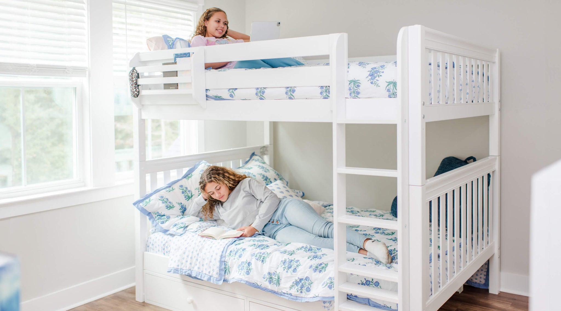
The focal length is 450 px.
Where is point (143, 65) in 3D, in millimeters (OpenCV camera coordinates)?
(-842, -551, 2770)

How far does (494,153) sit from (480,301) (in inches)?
35.7

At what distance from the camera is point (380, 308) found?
77.8 inches

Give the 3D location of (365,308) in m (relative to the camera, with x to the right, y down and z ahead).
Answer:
(0.37, 0.67, 1.97)

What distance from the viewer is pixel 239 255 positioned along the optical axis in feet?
7.73

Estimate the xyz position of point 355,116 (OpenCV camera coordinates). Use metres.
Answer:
(0.32, -0.17, 1.94)

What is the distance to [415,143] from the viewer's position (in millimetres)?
1804

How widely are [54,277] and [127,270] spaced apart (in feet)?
1.71

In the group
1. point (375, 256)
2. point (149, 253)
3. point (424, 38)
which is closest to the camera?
point (424, 38)

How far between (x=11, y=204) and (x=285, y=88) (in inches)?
64.0

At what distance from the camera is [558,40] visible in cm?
266

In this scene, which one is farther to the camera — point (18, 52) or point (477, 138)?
point (477, 138)

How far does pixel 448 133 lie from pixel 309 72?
143 cm

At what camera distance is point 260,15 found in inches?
152

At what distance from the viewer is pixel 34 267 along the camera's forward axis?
101 inches

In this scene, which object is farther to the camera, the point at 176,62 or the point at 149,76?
the point at 149,76

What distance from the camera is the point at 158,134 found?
11.1ft

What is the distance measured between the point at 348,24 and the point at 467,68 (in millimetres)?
1313

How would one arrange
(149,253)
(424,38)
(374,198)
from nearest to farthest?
(424,38), (149,253), (374,198)

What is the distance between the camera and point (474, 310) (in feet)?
8.48

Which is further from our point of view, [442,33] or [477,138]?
[477,138]

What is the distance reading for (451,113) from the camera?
205 centimetres

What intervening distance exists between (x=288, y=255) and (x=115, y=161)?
4.94 ft
